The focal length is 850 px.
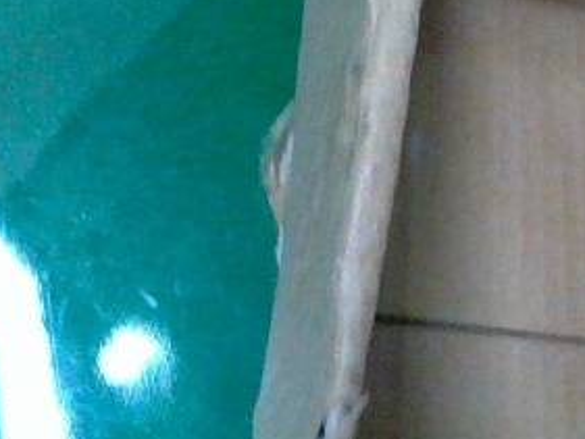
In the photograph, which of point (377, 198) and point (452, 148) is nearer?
point (377, 198)

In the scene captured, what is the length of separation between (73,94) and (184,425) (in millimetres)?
124

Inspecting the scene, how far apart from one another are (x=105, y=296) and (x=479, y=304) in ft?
0.407

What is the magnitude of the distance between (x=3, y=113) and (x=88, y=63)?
0.112 feet

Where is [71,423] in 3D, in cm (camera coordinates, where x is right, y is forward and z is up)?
(-6.7, 26.7, -6.4)

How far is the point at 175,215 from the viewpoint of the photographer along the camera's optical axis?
29.6cm

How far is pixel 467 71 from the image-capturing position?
1.047 feet

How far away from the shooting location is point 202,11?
330mm

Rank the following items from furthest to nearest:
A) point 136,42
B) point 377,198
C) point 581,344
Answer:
point 136,42
point 581,344
point 377,198

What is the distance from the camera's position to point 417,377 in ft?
0.880

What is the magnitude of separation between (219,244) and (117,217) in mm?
35

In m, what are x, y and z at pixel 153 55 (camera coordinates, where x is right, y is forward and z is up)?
(-0.048, 0.321, 0.059)

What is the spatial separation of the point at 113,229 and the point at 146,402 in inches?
2.37

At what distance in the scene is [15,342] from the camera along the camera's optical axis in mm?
276

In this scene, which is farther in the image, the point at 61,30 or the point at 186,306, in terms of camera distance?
the point at 61,30

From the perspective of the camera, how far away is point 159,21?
0.327m

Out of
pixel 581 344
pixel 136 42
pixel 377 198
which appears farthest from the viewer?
pixel 136 42

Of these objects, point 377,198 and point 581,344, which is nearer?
point 377,198

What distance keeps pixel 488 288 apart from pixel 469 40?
102 mm

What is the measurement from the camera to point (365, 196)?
8.4cm

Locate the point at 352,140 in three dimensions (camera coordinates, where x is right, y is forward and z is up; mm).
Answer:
(7, 91, 8)

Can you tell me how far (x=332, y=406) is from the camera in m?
0.075

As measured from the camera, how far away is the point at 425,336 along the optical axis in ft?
0.900
